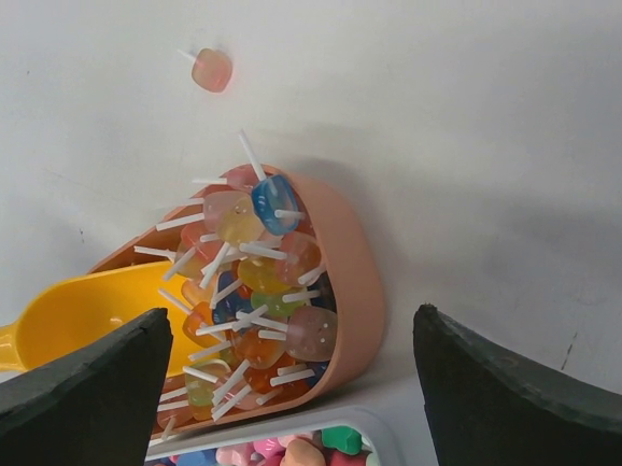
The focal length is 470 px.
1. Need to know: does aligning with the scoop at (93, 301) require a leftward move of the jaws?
Yes
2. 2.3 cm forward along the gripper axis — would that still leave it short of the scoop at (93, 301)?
Yes
